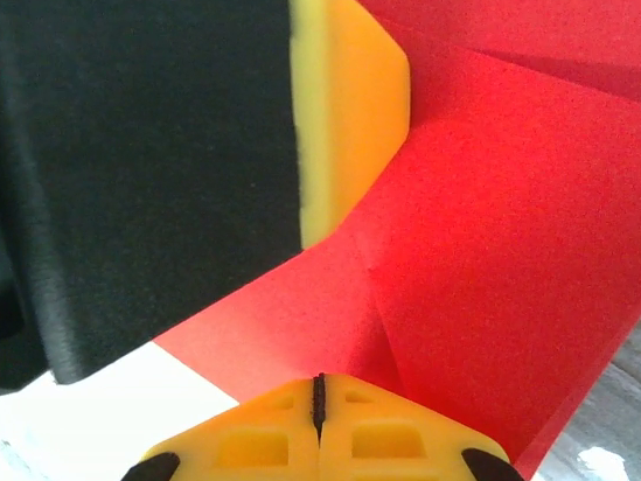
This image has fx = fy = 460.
Prompt: Find the depth of pixel [551, 337]. (Unit: m)
Response: 0.085

Prompt: Could you figure out which of pixel [535, 199] and pixel [72, 91] is farther away?
Response: pixel [535, 199]

Prompt: Depth reading at pixel [509, 308]? (Unit: m)
Response: 0.087

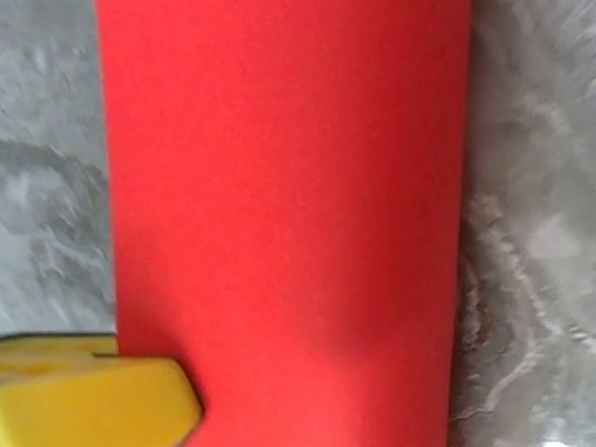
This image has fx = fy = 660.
Prompt: Find the depth of pixel [16, 182]. (Unit: m)
Response: 0.340

Prompt: Could you figure out which of pixel [466, 329] and pixel [77, 224] is farther away?
Response: pixel [77, 224]

Prompt: Depth reading at pixel [495, 139]? (Unit: m)
Response: 0.117

